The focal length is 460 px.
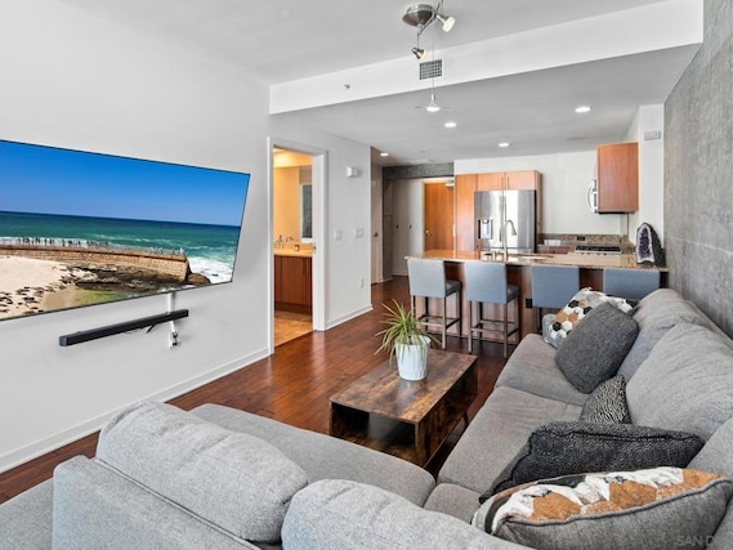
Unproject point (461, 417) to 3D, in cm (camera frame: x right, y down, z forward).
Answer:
(57, 86, 276)

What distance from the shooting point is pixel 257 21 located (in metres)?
2.94

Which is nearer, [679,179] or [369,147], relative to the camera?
[679,179]

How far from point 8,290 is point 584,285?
4485 mm

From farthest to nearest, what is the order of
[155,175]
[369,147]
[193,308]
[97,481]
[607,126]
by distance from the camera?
1. [369,147]
2. [607,126]
3. [193,308]
4. [155,175]
5. [97,481]

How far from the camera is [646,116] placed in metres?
4.11

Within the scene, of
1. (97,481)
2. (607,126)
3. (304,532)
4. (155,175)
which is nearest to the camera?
(304,532)

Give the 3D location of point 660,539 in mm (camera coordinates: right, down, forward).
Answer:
(509, 458, 799)

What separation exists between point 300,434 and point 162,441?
34.5 inches

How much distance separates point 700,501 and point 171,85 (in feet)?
12.1

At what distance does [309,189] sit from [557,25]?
475 cm

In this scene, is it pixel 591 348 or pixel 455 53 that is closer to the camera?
pixel 591 348

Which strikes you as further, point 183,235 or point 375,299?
point 375,299

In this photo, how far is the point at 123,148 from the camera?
302 centimetres

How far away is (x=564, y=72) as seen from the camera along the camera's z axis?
321 centimetres

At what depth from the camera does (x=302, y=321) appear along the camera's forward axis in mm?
6013

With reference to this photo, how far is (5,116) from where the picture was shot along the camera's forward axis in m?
2.45

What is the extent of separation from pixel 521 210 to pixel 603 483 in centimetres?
682

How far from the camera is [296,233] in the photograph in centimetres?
723

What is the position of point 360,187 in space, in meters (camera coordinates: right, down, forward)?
(-0.08, -1.14, 6.00)

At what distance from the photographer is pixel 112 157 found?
2744 millimetres

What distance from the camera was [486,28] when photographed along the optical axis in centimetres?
305

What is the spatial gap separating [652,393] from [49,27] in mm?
3482
